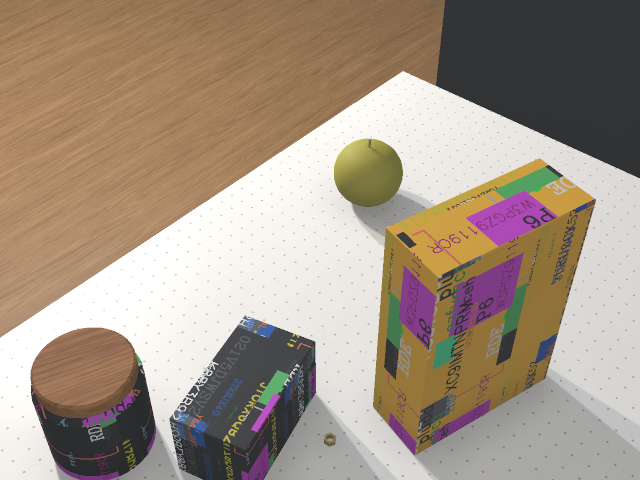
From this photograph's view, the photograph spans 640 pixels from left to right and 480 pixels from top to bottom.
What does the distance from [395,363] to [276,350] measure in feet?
0.332

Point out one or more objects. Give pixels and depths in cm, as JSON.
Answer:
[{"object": "jar", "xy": [93, 403], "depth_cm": 65.6}]

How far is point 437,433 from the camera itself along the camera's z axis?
739 millimetres

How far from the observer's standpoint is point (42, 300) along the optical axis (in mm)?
1770

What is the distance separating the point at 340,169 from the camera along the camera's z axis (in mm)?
942

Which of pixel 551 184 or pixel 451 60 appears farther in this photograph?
pixel 451 60

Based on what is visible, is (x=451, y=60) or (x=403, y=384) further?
(x=451, y=60)

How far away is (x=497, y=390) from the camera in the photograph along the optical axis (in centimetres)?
75.6

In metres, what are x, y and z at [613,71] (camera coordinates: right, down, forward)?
(0.363, -0.208, 1.083)

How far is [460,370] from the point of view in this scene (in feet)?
2.277

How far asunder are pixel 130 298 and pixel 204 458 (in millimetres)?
231

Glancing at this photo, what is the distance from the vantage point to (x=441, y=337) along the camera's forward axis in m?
0.645

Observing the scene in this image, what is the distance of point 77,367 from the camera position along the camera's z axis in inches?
26.80

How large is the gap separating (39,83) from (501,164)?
65.67 inches

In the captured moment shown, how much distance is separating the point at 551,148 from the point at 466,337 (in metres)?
0.461

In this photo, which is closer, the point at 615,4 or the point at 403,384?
the point at 403,384

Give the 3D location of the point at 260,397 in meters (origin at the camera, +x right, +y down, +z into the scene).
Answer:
(-0.047, 0.125, 0.696)

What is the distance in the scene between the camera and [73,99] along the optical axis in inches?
90.37
